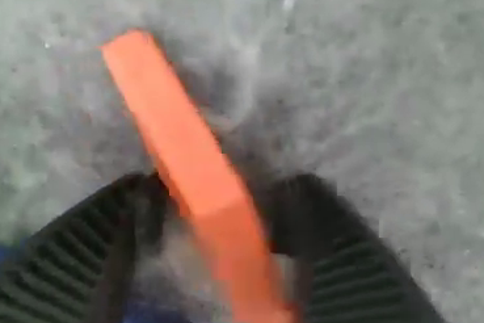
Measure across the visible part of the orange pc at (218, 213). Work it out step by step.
True span ≈ 1.2 cm
Opposite edges: (193, 226), (250, 197)
Apparent span = √((250 − 193)² + (226 − 197)²) = 64 px
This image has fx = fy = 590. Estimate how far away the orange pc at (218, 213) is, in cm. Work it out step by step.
Depth = focal length × true span ÷ apparent span = 590 × 1.2 ÷ 64 = 11.1 cm
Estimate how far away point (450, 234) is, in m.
0.129
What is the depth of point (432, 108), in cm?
12.1
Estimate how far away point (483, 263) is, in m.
0.132
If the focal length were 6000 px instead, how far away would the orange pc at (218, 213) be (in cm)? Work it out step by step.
Depth = focal length × true span ÷ apparent span = 6000 × 1.2 ÷ 64 = 112.5 cm
